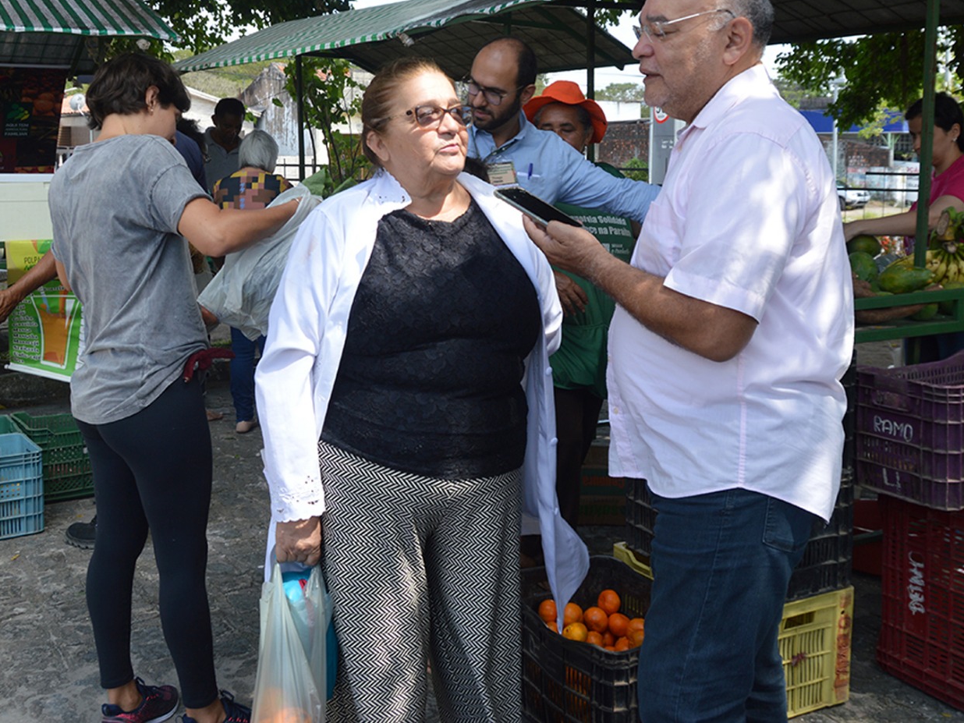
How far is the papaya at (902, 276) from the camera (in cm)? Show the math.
Endpoints: (878, 287), (933, 273)
Physical span ≈ 21.9 cm
Apparent span = √((933 - 878)² + (287 - 273)²) = 57 px
Focal length ≈ 1000 px
Distance from the camera = focal length · physical span / apparent span = 1000 · 21.9 / 57 = 384.2 cm
